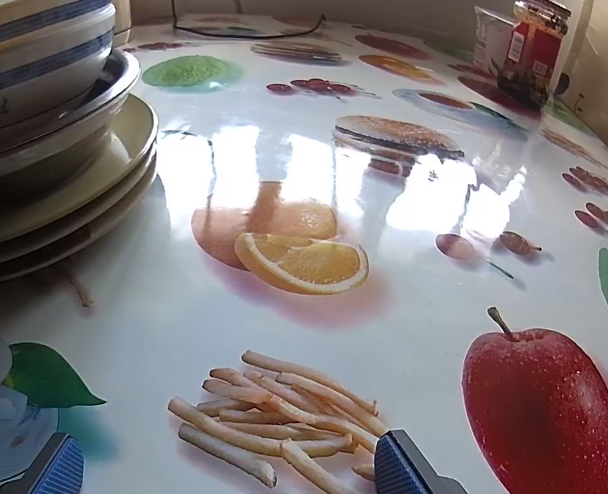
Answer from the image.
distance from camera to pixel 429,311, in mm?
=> 162 mm.
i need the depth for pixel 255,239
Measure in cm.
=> 17.9 cm.
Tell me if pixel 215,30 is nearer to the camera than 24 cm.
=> No.
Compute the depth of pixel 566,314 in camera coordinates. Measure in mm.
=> 175 mm.
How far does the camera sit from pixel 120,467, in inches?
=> 3.9 in.
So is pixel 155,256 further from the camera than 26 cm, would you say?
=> No.
